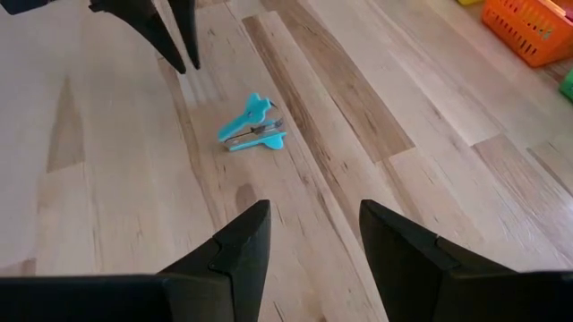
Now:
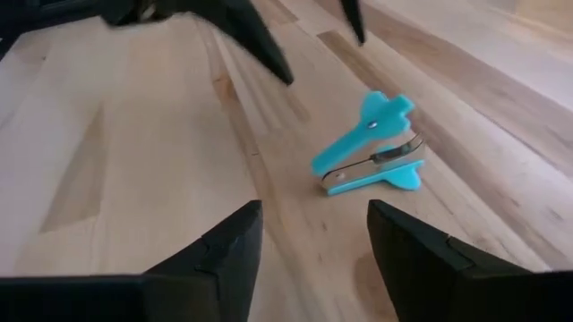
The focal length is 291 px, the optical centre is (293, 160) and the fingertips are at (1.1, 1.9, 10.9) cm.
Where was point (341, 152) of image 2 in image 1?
[234, 129]
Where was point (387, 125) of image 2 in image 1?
[256, 116]
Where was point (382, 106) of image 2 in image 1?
[256, 103]
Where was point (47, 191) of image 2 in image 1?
[42, 144]
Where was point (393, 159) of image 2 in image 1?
[267, 131]
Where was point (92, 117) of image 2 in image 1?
[62, 85]
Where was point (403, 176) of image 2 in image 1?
[274, 141]
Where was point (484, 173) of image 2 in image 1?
[319, 139]
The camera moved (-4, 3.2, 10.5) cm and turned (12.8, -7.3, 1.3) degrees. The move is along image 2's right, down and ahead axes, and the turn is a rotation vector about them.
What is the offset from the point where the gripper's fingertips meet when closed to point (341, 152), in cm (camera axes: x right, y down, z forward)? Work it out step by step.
Same point in image 1: (234, 129)
Lens distortion: small
With the camera's turn undone = (234, 129) rotated by (-12.8, 7.3, -1.3) degrees = (272, 195)
Shift in x = 272 - 341 = -69 px
Pixels from centre = 272 - 293 = -21 px
Depth = (focal length × move right - pixels from centre × move ahead) / shift = (291 × (-4) - (-21) × 10.5) / (-69) = (-1164 - (-220.5)) / (-69) = -943.5 / (-69) = 13.7 cm
Right of the camera = (x - centre x) × depth / focal length = (341 - 293) × 13.7 / 291 = 2.3 cm
Down from the camera = (y - centre y) × depth / focal length = (152 - 160) × 13.7 / 291 = -0.4 cm
Offset = (right, down, depth) - fingertips = (2.3, -0.4, 13.7) - (1.1, 1.9, 10.9) = (1.2, -2.3, 2.8) cm
Is that point where the fingertips would close? no
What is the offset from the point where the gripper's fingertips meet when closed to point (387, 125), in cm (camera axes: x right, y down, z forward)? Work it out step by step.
Same point in image 1: (256, 116)
Lens distortion: small
With the camera's turn undone = (256, 116) rotated by (-12.8, 7.3, -1.3) degrees = (293, 182)
Shift in x = 293 - 387 = -94 px
Pixels from centre = 293 - 293 = 0 px
Depth = (focal length × move right - pixels from centre × move ahead) / shift = (291 × (-4) - 0 × 10.5) / (-94) = (-1164 - 0) / (-94) = -1164 / (-94) = 12.4 cm
Right of the camera = (x - centre x) × depth / focal length = (387 - 293) × 12.4 / 291 = 4.0 cm
Down from the camera = (y - centre y) × depth / focal length = (125 - 160) × 12.4 / 291 = -1.5 cm
Offset = (right, down, depth) - fingertips = (4.0, -1.5, 12.4) - (1.1, 1.9, 10.9) = (2.9, -3.4, 1.5) cm
Is that point where the fingertips would close? no
